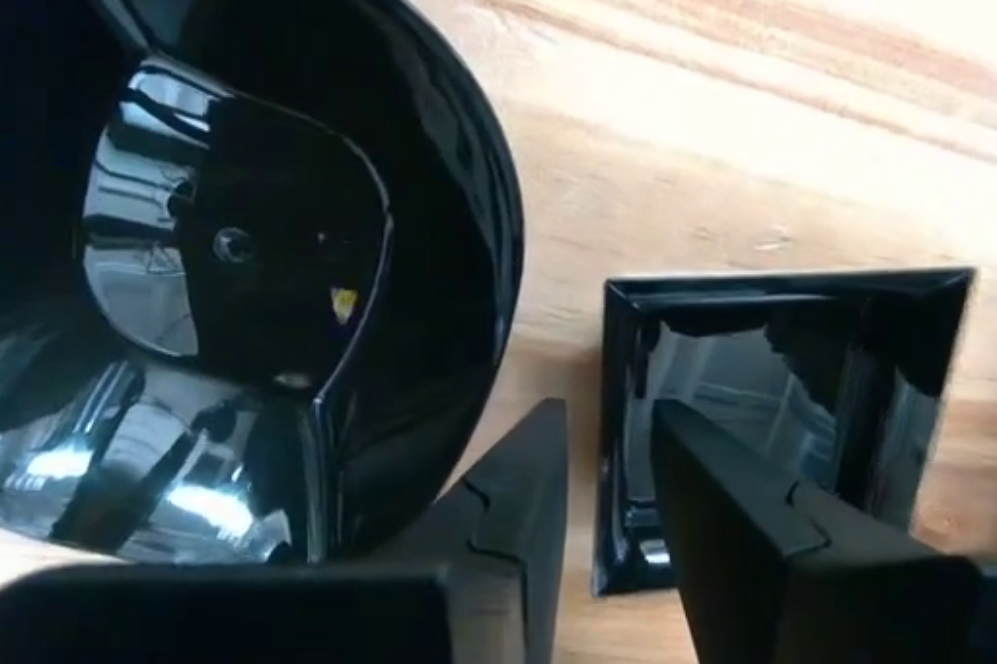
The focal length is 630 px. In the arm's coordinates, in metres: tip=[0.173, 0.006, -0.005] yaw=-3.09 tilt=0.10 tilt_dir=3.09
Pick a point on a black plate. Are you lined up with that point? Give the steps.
Black plate: pixel (803, 353)
Spot straight below the gripper: (606, 394)
Gap right in the picture ≈ 0.039 m
Gap up in the picture ≈ 0.005 m
Picture right, in the arm's axes = (cos(yaw), sin(yaw)) = (cos(-3.09), sin(-3.09)) = (-0.999, -0.052)
Picture up, in the arm's axes = (-sin(yaw), cos(yaw)) = (0.052, -0.999)
Move = gap right · picture right + gap up · picture up = 0.039 · (-0.999, -0.052) + 0.005 · (0.052, -0.999) = (-0.039, -0.007) m
Goal = tip + move = (0.173, 0.006) + (-0.039, -0.007) = (0.134, -0.001) m
Length of the move = √((-0.039)² + (-0.007)²) = 0.040 m
Lined up (within 0.02 m)? 0.040 ≥ 0.02, so no
